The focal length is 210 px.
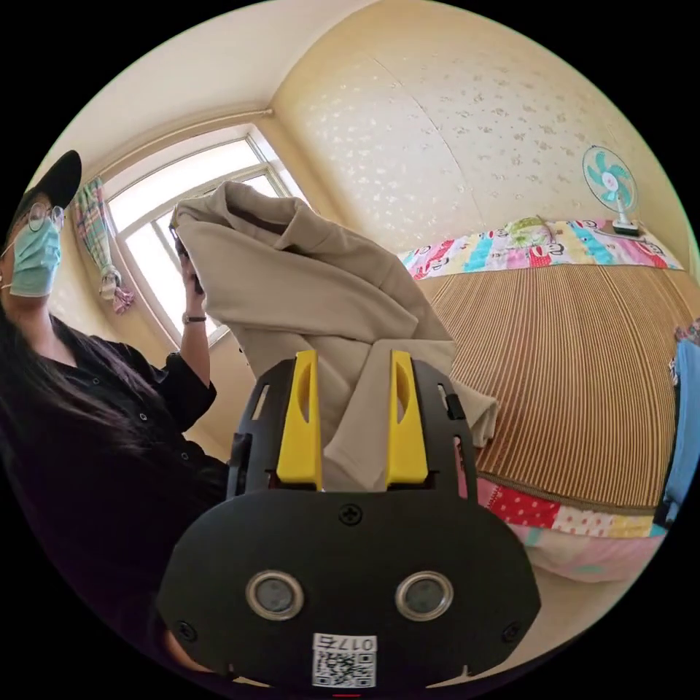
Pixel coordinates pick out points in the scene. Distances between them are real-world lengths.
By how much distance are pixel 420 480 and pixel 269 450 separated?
0.173 ft

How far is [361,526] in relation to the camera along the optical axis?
0.139 ft

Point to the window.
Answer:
(155, 255)

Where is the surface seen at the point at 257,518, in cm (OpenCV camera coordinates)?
(-2.5, 4.3, 4.2)

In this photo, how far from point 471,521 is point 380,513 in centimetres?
2.6

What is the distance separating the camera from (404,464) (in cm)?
6.3

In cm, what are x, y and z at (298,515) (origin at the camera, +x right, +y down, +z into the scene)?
(-1.4, 4.1, 4.4)

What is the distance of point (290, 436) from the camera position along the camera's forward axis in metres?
0.07

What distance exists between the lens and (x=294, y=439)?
0.229ft

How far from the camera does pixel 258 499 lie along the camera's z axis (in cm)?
4.7

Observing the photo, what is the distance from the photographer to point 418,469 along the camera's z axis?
2.39 inches

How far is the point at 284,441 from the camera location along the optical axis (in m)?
0.07

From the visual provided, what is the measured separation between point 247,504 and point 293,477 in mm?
18

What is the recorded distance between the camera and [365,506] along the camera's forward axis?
4.7 cm

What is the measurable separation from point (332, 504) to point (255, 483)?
28mm
